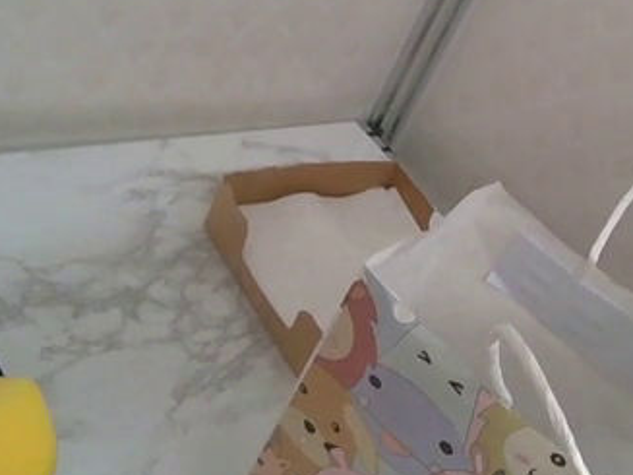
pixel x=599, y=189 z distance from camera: 75 cm
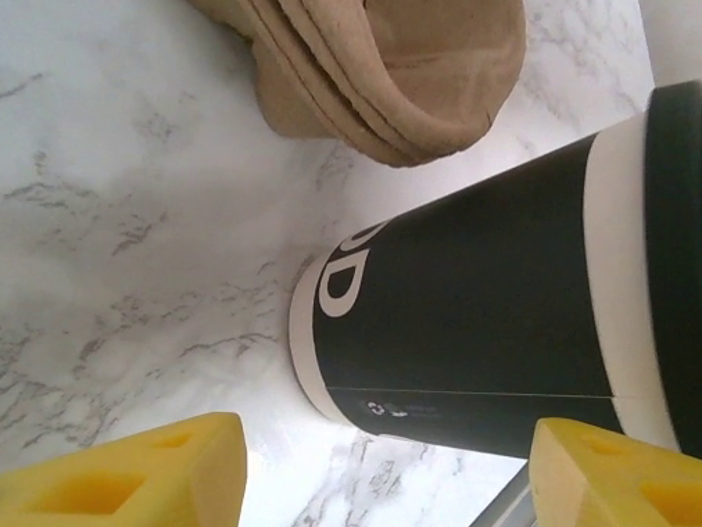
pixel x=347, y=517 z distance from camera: 17 cm
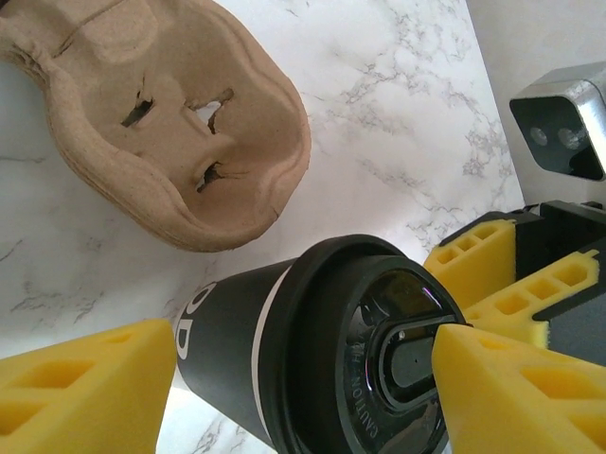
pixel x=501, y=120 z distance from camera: 62 cm
